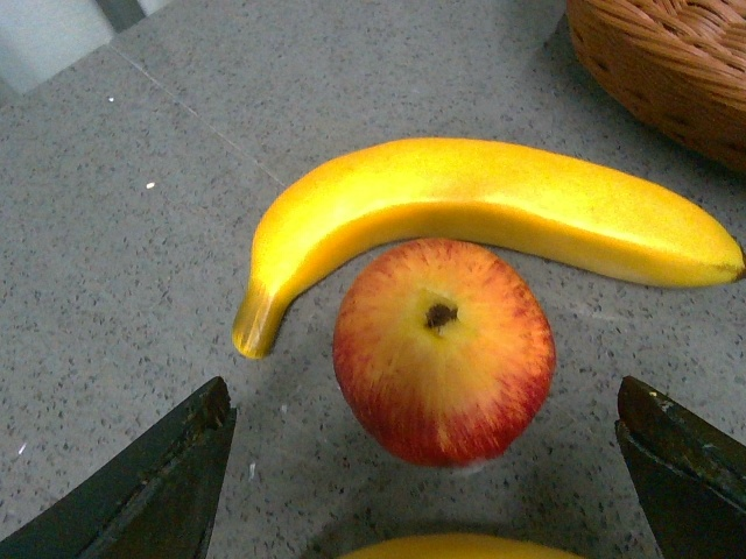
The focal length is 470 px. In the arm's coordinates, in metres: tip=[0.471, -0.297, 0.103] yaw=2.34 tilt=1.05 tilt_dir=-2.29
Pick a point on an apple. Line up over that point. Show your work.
Apple: pixel (443, 351)
Spot straight below the gripper: (416, 408)
Error right in the image ≈ 0.008 m
Error up in the image ≈ 0.015 m
Image right, in the arm's axes = (cos(yaw), sin(yaw)) = (cos(2.34), sin(2.34)) = (-0.696, 0.718)
Image up, in the arm's axes = (-sin(yaw), cos(yaw)) = (-0.718, -0.696)
Move = error right * image right + error up * image up = 0.008 * (-0.696, 0.718) + 0.015 * (-0.718, -0.696) = (-0.016, -0.005) m
Target = tip + move = (0.471, -0.297) + (-0.016, -0.005) = (0.455, -0.302) m
Length of the move = sqrt((-0.016)^2 + (-0.005)^2) = 0.017 m
Lined up before the move (within 0.02 m)? 0.017 < 0.02, so yes
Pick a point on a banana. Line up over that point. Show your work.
Banana: pixel (466, 204)
Spot straight below the gripper: (416, 408)
Error right in the image ≈ 0.021 m
Error up in the image ≈ 0.082 m
Image right, in the arm's axes = (cos(yaw), sin(yaw)) = (cos(2.34), sin(2.34)) = (-0.696, 0.718)
Image up, in the arm's axes = (-sin(yaw), cos(yaw)) = (-0.718, -0.696)
Move = error right * image right + error up * image up = 0.021 * (-0.696, 0.718) + 0.082 * (-0.718, -0.696) = (-0.073, -0.042) m
Target = tip + move = (0.471, -0.297) + (-0.073, -0.042) = (0.398, -0.339) m
Length of the move = sqrt((-0.073)^2 + (-0.042)^2) = 0.084 m
Lined up before the move (within 0.02 m)? 0.084 >= 0.02, so no
